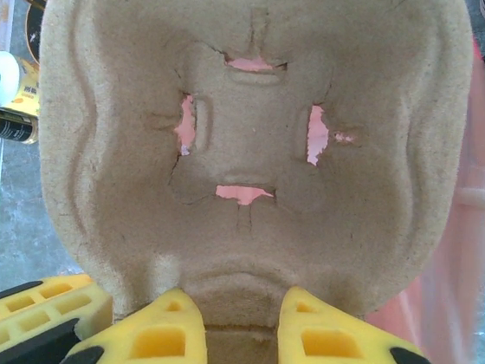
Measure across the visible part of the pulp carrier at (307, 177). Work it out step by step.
Physical span ≈ 10.3 cm
Edges: (42, 177), (456, 177)
Apparent span = 456 - 42 = 414 px
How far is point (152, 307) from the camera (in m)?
0.080
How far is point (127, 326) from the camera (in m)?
0.071
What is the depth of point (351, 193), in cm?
10.4
